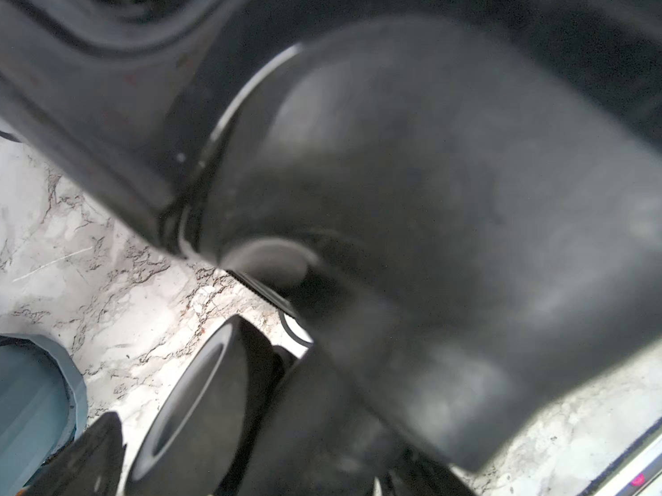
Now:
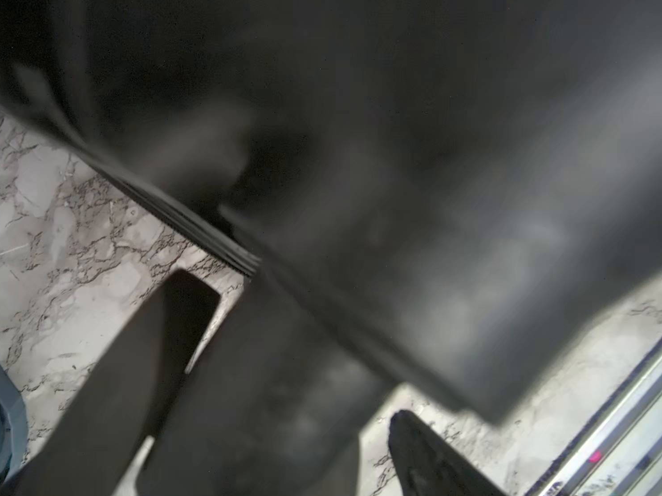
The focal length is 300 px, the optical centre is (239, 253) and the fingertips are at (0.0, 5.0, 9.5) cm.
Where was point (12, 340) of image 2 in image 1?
[76, 330]
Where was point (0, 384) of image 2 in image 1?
[68, 367]
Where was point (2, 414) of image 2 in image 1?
[68, 394]
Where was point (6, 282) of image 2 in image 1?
[73, 279]
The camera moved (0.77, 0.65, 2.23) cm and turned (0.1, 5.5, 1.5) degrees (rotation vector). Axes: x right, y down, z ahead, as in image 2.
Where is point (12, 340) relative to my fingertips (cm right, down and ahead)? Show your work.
Match in image 1: (76, 330)
Lens distortion: small
With the camera's turn undone = (76, 330) rotated by (-0.1, -5.5, -1.5) degrees = (39, 340)
Disparity in x = 39 - 12 = 27 px
Pixels from centre = 39 - 239 = -200 px
Depth = (focal length * move right - pixels from centre * move ahead) / disparity = (300 * 0.77 - (-200) * 2.23) / 27 = (231 - (-446)) / 27 = 677 / 27 = 25.1 cm
Right of the camera ~ -19.1 cm
Down from the camera ~ 6.9 cm
Offset = (right, down, depth) - fingertips = (-19.1, 6.9, 25.1) - (0.0, 5.0, 9.5) = (-19.1, 1.9, 15.6) cm
Between the fingers? no
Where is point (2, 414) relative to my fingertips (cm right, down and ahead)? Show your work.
Match in image 1: (68, 394)
Lens distortion: small
With the camera's turn undone = (68, 394) rotated by (-0.1, -5.5, -1.5) degrees = (31, 409)
Disparity in x = 31 - 2 = 29 px
Pixels from centre = 31 - 239 = -208 px
Depth = (focal length * move right - pixels from centre * move ahead) / disparity = (300 * 0.77 - (-208) * 2.23) / 29 = (231 - (-463.84)) / 29 = 694.84 / 29 = 24.0 cm
Right of the camera ~ -19.0 cm
Down from the camera ~ 12.1 cm
Offset = (right, down, depth) - fingertips = (-19.0, 12.1, 24.0) - (0.0, 5.0, 9.5) = (-19.0, 7.1, 14.5) cm
Between the fingers? no
